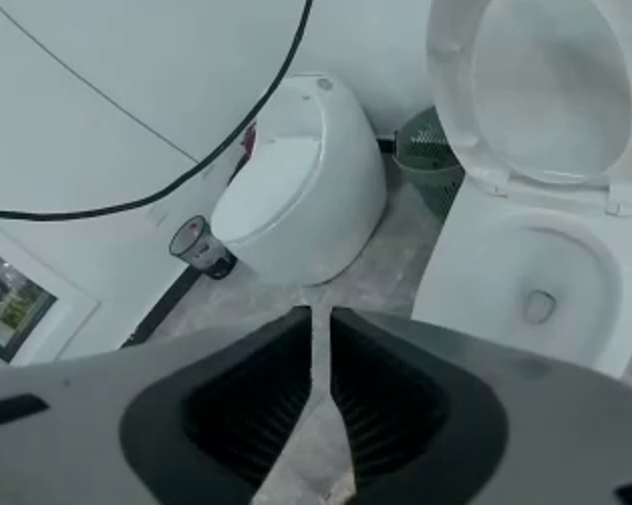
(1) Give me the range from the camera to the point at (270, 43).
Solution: 1242 mm from the camera.
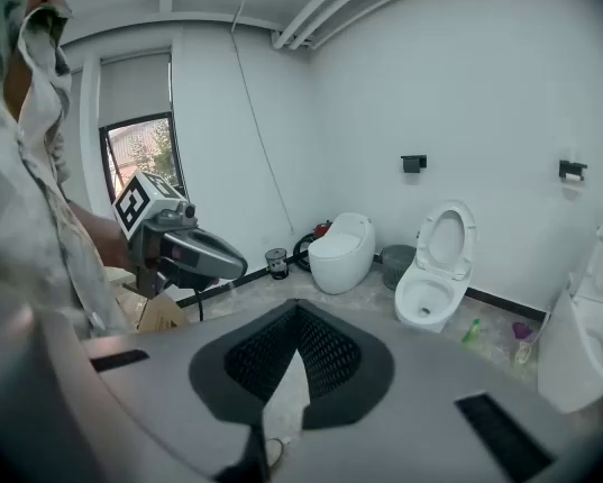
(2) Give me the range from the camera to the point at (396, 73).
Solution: 992 mm from the camera.
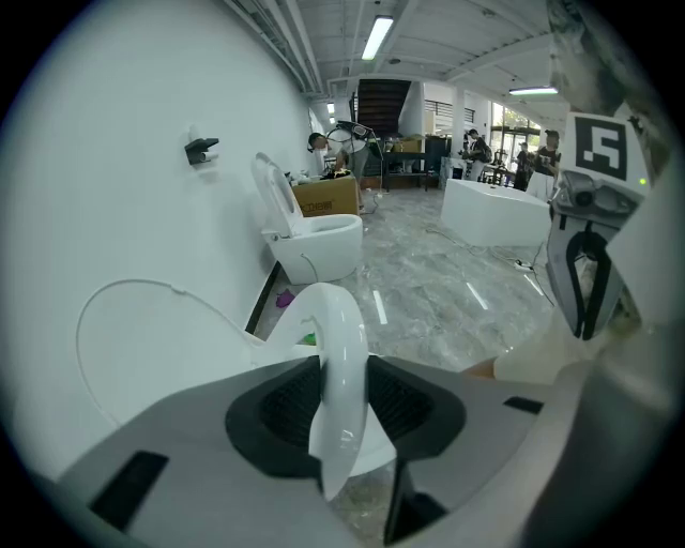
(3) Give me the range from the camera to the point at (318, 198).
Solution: 1597 mm from the camera.
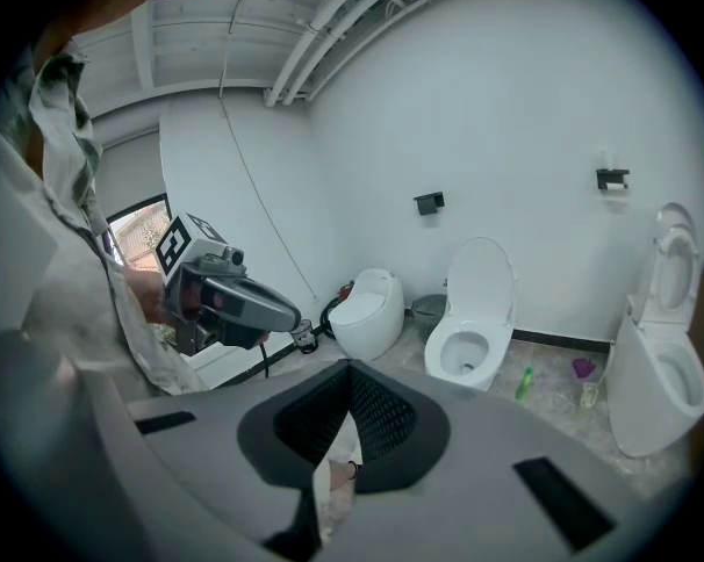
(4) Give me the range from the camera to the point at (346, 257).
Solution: 2295 mm from the camera.
